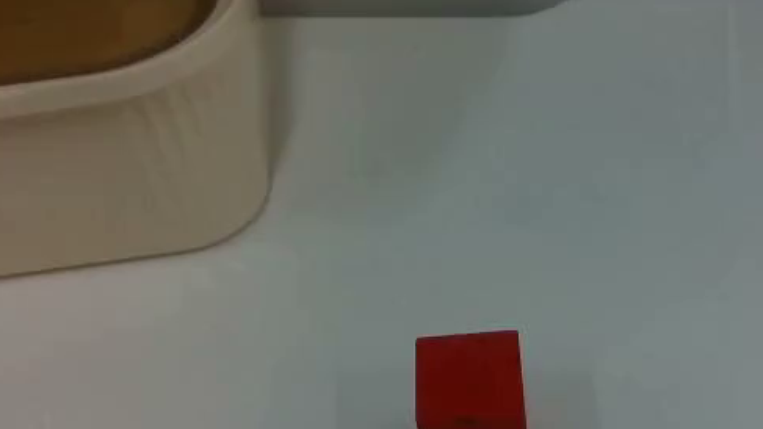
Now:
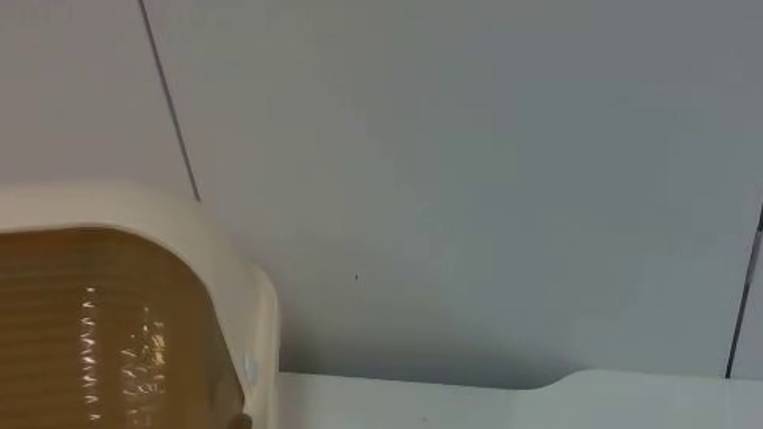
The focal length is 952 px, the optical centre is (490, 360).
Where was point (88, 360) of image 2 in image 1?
out of view
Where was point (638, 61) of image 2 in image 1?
out of view
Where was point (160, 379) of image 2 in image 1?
out of view
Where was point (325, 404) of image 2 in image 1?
[307, 44]
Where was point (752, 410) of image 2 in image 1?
[757, 18]
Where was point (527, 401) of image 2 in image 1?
[519, 28]
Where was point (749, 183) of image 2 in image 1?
out of view
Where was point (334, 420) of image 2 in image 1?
[318, 56]
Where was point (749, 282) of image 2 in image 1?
out of view
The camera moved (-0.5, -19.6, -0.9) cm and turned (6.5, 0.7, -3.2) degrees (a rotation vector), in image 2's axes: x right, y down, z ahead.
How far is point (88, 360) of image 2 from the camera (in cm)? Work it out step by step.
In image 1: out of view, so can't triangulate
Estimated depth ~ 47.4 cm
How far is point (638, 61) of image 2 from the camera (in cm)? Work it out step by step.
In image 1: out of view, so can't triangulate
Estimated depth ~ 58.2 cm
